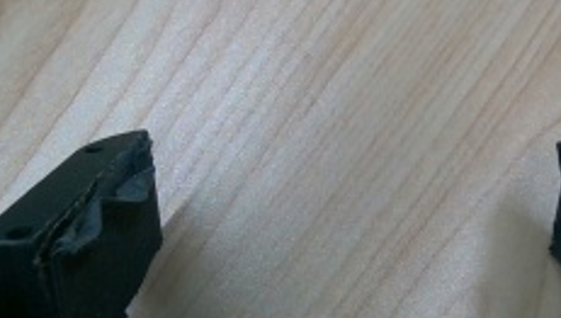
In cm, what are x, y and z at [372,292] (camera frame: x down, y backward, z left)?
(2.5, -9.6, -1.7)

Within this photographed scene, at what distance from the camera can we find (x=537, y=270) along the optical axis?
95 millimetres

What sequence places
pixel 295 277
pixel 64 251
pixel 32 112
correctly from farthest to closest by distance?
pixel 32 112
pixel 295 277
pixel 64 251

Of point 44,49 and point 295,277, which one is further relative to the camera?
point 44,49

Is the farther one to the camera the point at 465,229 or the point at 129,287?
the point at 465,229

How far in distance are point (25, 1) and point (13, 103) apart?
0.029 meters

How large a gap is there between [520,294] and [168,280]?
6.6 centimetres

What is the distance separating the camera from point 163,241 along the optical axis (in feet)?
0.336

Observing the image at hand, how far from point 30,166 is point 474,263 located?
0.092 metres

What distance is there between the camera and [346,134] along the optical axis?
11.1cm

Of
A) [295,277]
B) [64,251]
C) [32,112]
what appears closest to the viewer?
[64,251]

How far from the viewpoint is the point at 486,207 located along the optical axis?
10.2 centimetres

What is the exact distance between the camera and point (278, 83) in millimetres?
118

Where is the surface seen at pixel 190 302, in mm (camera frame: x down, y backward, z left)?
(27, -98, 16)

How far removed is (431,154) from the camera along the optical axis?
0.108m

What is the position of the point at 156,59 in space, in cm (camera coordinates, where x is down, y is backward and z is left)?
(-2.3, -12.3, 2.8)

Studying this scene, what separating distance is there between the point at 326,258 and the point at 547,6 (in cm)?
8.2

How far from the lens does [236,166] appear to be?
11.0cm

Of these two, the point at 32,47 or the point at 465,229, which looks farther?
the point at 32,47

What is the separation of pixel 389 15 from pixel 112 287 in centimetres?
8.7

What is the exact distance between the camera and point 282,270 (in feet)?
0.325

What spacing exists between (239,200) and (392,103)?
39mm

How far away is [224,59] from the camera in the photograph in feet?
0.400
